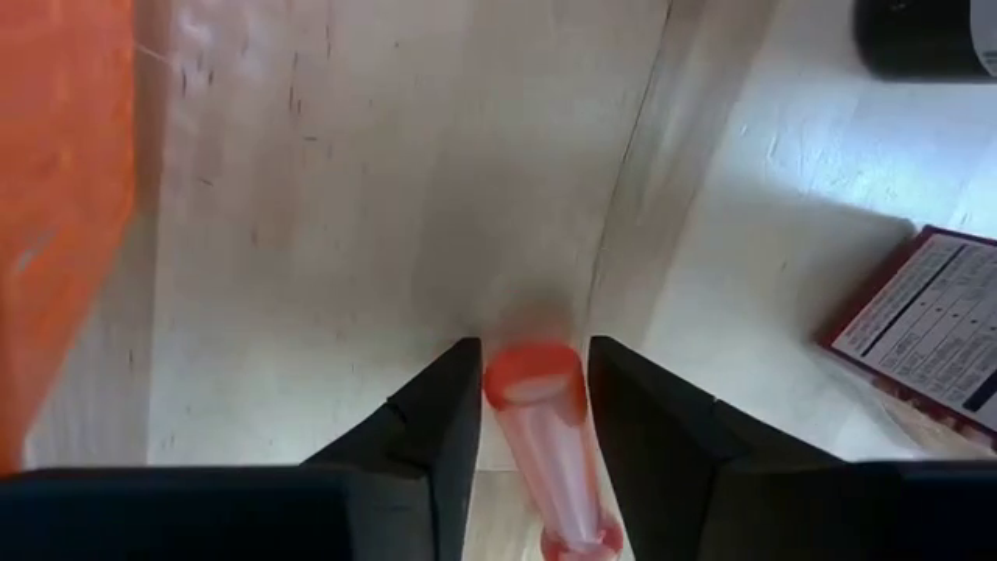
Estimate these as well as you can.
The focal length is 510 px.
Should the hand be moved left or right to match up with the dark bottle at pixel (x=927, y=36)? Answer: right
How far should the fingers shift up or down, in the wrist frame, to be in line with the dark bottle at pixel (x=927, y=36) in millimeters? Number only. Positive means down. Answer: -64
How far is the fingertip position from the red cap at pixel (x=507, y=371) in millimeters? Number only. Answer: 10
